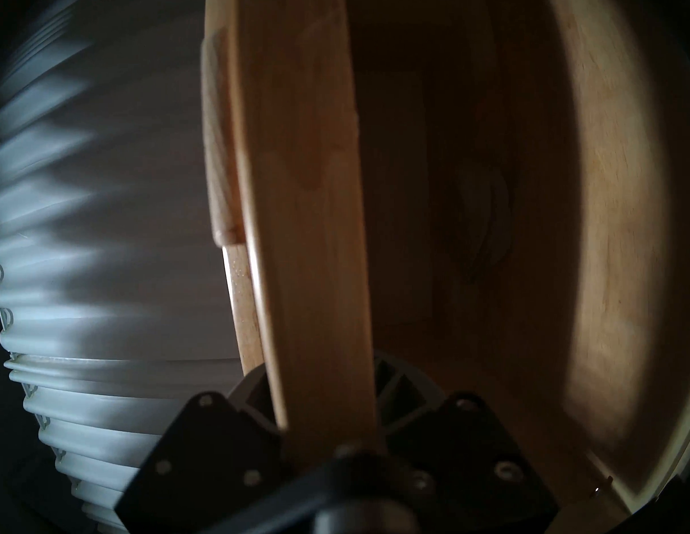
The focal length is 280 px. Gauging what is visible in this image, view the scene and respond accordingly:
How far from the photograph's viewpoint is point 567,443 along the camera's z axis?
0.163 m

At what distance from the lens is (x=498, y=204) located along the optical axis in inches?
8.45

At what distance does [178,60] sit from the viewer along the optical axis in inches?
31.36

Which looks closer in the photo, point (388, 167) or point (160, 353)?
point (388, 167)

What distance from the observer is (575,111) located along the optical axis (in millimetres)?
142

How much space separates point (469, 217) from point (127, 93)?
1210mm

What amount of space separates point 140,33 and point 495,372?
55.49 inches

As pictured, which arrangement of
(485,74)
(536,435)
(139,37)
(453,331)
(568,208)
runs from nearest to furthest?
1. (568,208)
2. (536,435)
3. (485,74)
4. (453,331)
5. (139,37)

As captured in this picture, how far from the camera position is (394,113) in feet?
1.235

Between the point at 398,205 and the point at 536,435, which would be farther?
the point at 398,205

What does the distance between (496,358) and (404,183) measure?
0.257 m

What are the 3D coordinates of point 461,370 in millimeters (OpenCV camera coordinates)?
(119, 105, 271)

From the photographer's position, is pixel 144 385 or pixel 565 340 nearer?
pixel 565 340

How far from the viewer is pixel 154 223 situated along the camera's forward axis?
90.8 cm

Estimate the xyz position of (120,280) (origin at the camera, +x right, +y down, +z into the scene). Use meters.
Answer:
(-0.841, 0.049, 0.938)

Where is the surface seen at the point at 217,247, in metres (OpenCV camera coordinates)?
(-0.435, -0.068, 0.925)

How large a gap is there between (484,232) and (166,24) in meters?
1.242

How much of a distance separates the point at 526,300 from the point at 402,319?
224mm

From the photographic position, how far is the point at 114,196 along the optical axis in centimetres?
89.1

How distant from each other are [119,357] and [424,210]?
1.250m

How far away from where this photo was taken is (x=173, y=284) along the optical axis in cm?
94.1

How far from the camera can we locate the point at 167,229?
91.2 cm

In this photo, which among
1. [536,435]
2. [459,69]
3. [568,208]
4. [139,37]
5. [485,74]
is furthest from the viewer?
[139,37]
